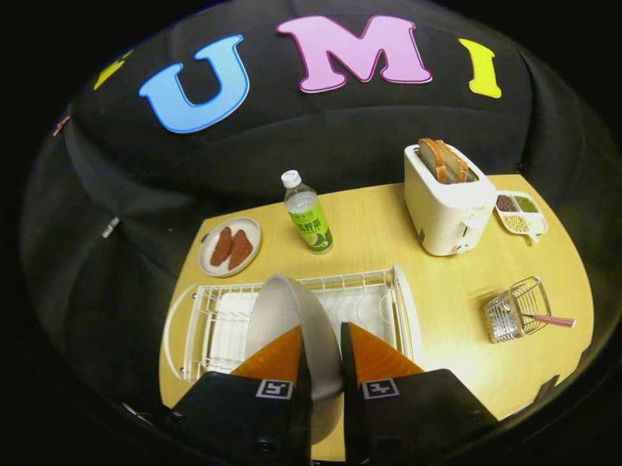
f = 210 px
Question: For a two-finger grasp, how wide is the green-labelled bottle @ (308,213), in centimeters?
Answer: Roughly 6.0 centimeters.

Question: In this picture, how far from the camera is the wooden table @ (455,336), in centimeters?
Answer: It's roughly 29.2 centimeters from the lens.

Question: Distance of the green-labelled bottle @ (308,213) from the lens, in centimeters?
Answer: Looks like 36.4 centimeters.

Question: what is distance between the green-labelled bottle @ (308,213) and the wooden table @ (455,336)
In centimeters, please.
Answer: 36.5 centimeters

